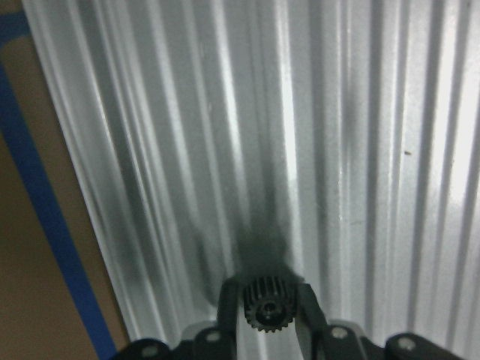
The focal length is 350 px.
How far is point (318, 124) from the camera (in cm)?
12.5
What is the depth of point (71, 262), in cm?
14.3
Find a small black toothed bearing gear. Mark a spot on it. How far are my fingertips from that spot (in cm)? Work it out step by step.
Where the fingertips would meet: at (267, 307), depth: about 16.0 cm
Small black toothed bearing gear: at (268, 298), depth: about 14.2 cm
Forward = object depth - fingertip depth = 14.2 - 16.0 = -1.8 cm
Right of the fingertips: about -0.1 cm
Down from the fingertips: about -1.0 cm
Total distance = sqrt(forward^2 + right^2 + down^2) = sqrt((-1.8)^2 + (-0.1)^2 + (-1.0)^2) = 2.1 cm
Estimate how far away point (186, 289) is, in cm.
15.0
